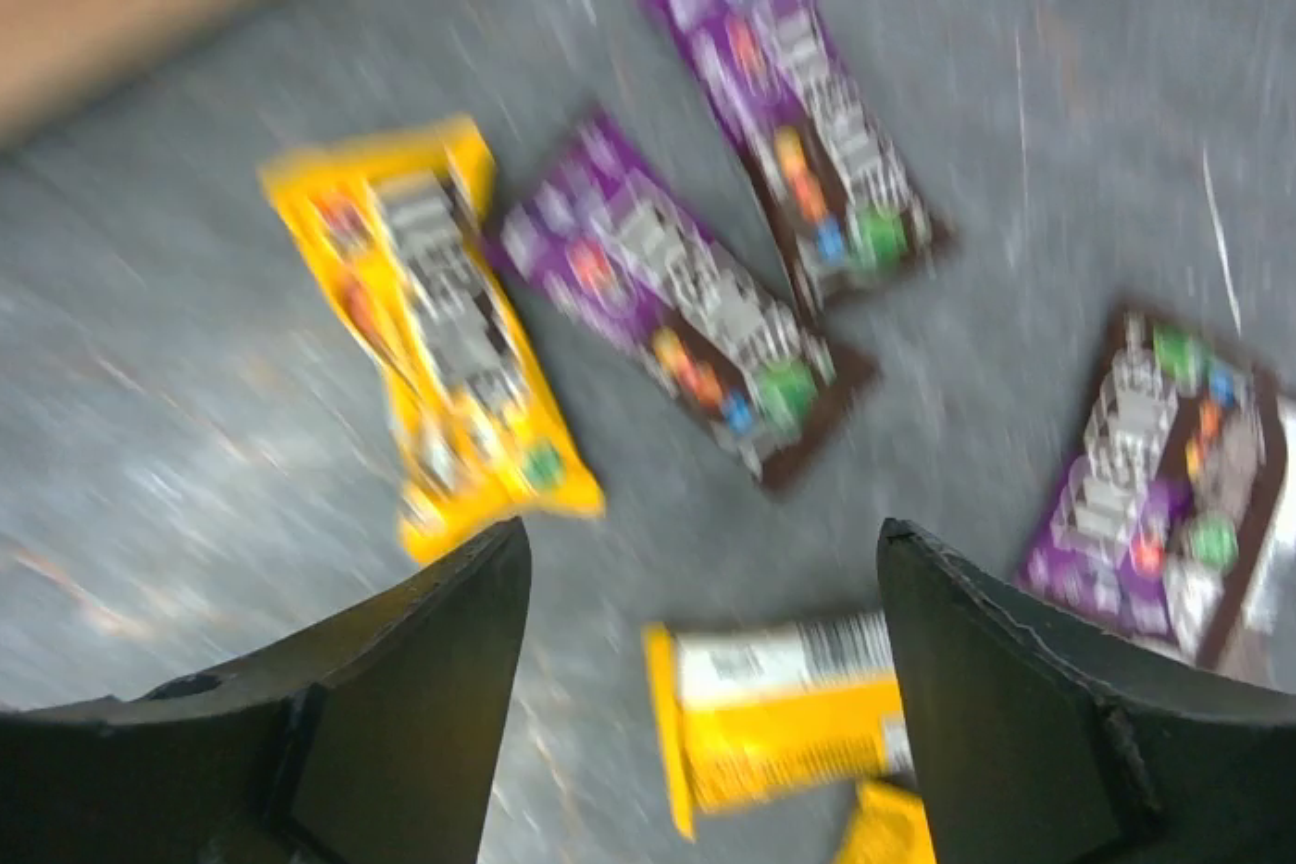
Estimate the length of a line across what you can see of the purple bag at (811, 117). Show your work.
Real span ≈ 4.6 cm
Edges: (740, 155), (858, 93)
Span in the image = √((858 − 740)² + (155 − 93)²) = 133 px
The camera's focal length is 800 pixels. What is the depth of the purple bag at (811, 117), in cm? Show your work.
Depth = focal length × real span ÷ span in the image = 800 × 4.6 ÷ 133 = 27.7 cm
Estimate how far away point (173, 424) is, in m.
0.253
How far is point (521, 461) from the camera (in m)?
0.252
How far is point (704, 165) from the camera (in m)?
0.278
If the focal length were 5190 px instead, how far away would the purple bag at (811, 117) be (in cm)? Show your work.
Depth = focal length × real span ÷ span in the image = 5190 × 4.6 ÷ 133 = 179.5 cm
